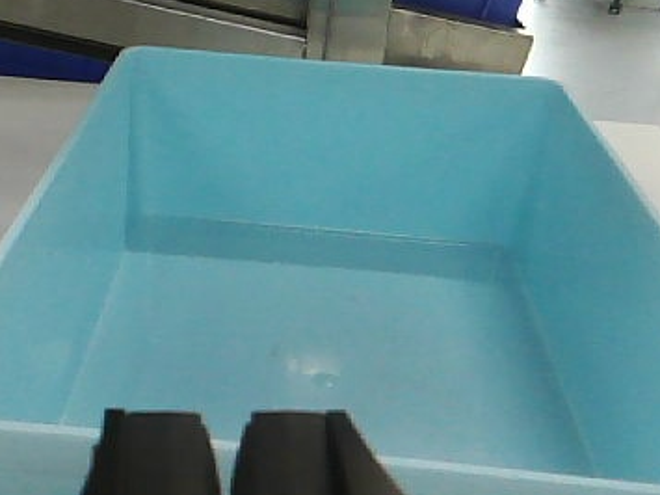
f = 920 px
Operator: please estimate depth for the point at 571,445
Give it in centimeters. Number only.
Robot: 40.0
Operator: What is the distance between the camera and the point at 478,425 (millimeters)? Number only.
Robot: 407
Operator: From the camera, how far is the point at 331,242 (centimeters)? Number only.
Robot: 53.7
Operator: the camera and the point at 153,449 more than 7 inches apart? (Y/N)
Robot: N
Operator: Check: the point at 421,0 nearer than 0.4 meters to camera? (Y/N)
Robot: N
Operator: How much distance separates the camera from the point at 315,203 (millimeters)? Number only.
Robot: 542
